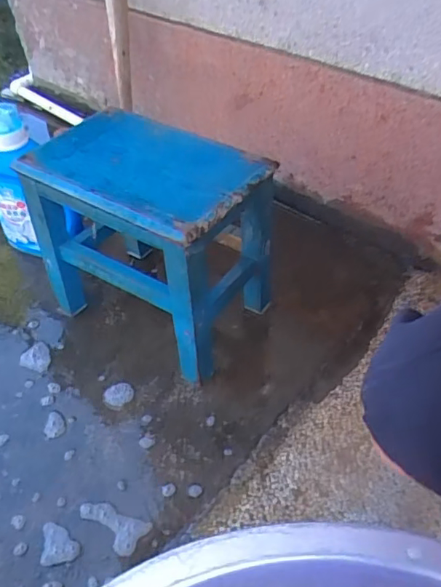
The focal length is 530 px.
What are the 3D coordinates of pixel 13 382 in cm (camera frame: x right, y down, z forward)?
(-32.1, 13.8, 82.7)

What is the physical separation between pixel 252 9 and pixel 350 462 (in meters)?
0.74

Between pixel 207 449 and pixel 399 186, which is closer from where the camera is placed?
pixel 207 449

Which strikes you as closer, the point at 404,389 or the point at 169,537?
the point at 404,389

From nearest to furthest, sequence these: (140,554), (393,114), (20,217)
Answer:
1. (140,554)
2. (393,114)
3. (20,217)

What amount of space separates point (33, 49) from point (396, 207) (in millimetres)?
1099

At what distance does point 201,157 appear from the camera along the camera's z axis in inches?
27.81

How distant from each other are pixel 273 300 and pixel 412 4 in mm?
478

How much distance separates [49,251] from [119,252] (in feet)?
0.65

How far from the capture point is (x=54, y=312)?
3.030 ft

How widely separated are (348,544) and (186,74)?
96.4cm

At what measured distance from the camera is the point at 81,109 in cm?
149.0

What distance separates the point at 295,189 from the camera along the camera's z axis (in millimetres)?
1079

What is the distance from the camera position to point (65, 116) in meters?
1.45

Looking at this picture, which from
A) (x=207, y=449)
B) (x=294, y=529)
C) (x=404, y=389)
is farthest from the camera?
(x=207, y=449)

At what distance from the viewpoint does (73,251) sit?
80.7cm

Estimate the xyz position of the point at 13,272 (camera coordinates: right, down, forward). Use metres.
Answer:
(-0.389, -0.040, 1.002)

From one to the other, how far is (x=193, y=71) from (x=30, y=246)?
1.604 feet

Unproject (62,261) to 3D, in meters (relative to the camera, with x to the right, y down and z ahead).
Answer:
(-0.249, -0.051, 0.842)

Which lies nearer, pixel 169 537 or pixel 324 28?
pixel 169 537

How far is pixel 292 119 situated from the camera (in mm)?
991

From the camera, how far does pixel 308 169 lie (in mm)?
1026

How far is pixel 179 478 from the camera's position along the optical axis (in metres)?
0.70
